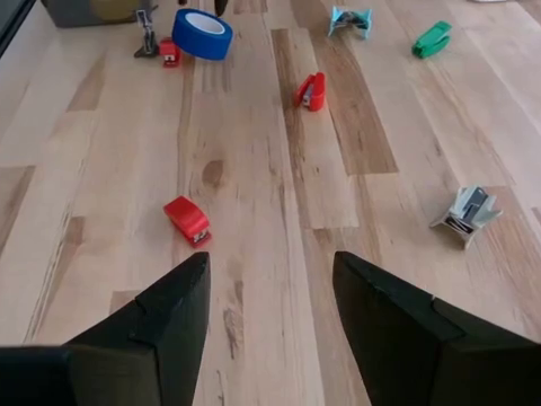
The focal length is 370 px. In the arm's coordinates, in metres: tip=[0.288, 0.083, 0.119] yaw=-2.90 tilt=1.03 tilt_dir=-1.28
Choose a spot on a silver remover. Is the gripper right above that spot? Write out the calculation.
Silver remover: at (469, 214)
Going straight down, the gripper lands at: (279, 373)
Offset right in the picture ≈ 0.134 m
Offset up in the picture ≈ 0.094 m
Picture right, in the arm's axes = (cos(yaw), sin(yaw)) = (cos(-2.90), sin(-2.90)) = (-0.971, -0.239)
Picture up, in the arm's axes = (-sin(yaw), cos(yaw)) = (0.239, -0.971)
Move = offset right * picture right + offset up * picture up = 0.134 * (-0.971, -0.239) + 0.094 * (0.239, -0.971) = (-0.108, -0.123) m
Target = tip + move = (0.288, 0.083) + (-0.108, -0.123) = (0.180, -0.040) m
Distance to move = sqrt((-0.108)^2 + (-0.123)^2) = 0.164 m
Lined up (within 0.02 m)? 0.164 >= 0.02, so no
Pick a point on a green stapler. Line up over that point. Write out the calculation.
Green stapler: at (429, 40)
Going straight down, the gripper lands at: (279, 373)
Offset right in the picture ≈ 0.176 m
Offset up in the picture ≈ 0.317 m
Picture right, in the arm's axes = (cos(yaw), sin(yaw)) = (cos(-2.90), sin(-2.90)) = (-0.971, -0.239)
Picture up, in the arm's axes = (-sin(yaw), cos(yaw)) = (0.239, -0.971)
Move = offset right * picture right + offset up * picture up = 0.176 * (-0.971, -0.239) + 0.317 * (0.239, -0.971) = (-0.095, -0.350) m
Target = tip + move = (0.288, 0.083) + (-0.095, -0.350) = (0.193, -0.267) m
Distance to move = sqrt((-0.095)^2 + (-0.350)^2) = 0.363 m
Lined up before moving (within 0.02 m)? 0.363 >= 0.02, so no
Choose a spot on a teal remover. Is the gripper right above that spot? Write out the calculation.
Teal remover: at (348, 21)
Going straight down, the gripper lands at: (279, 373)
Offset right in the picture ≈ 0.100 m
Offset up in the picture ≈ 0.366 m
Picture right, in the arm's axes = (cos(yaw), sin(yaw)) = (cos(-2.90), sin(-2.90)) = (-0.971, -0.239)
Picture up, in the arm's axes = (-sin(yaw), cos(yaw)) = (0.239, -0.971)
Move = offset right * picture right + offset up * picture up = 0.100 * (-0.971, -0.239) + 0.366 * (0.239, -0.971) = (-0.010, -0.379) m
Target = tip + move = (0.288, 0.083) + (-0.010, -0.379) = (0.278, -0.296) m
Distance to move = sqrt((-0.010)^2 + (-0.379)^2) = 0.379 m
Lined up (within 0.02 m)? 0.379 >= 0.02, so no
